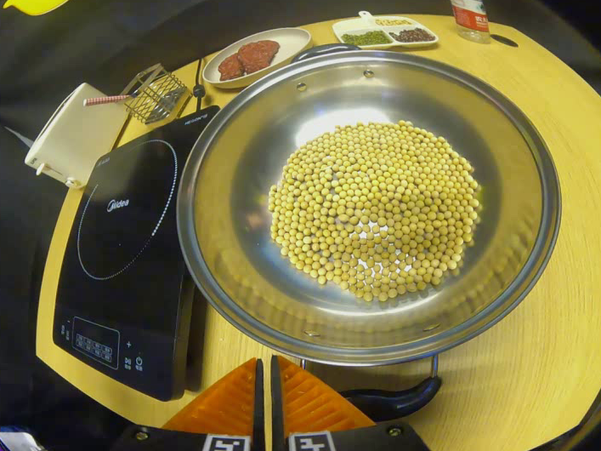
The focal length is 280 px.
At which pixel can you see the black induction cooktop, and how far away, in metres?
(122, 242), 0.252 metres

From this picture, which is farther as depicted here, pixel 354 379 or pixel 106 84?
pixel 106 84

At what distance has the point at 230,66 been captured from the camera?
1.404ft

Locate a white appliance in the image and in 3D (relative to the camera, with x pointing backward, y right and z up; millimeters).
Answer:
(77, 134), at (-390, -410, 227)

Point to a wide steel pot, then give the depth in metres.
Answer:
[233,216], 0.222 metres

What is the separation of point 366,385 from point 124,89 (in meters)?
0.57

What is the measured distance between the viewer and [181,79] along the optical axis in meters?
0.52

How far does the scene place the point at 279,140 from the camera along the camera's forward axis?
25.3 centimetres

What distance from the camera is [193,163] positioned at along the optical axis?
0.22m

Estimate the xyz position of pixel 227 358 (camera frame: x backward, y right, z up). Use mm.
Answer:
(-210, -60, -129)

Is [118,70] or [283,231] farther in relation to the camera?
[118,70]

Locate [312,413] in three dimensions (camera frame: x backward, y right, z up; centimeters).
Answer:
(-8.3, 0.8, -7.9)

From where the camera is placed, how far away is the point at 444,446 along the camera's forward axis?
12.1 centimetres

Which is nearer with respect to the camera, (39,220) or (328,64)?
(328,64)

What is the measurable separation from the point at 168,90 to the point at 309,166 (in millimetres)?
402

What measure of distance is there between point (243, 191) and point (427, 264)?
16.0cm

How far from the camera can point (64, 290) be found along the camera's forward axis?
10.62 inches

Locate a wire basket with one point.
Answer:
(152, 91)

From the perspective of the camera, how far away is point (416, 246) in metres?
0.18

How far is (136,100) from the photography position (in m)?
0.39

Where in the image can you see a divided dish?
(388,31)

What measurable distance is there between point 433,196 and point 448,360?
0.13 m
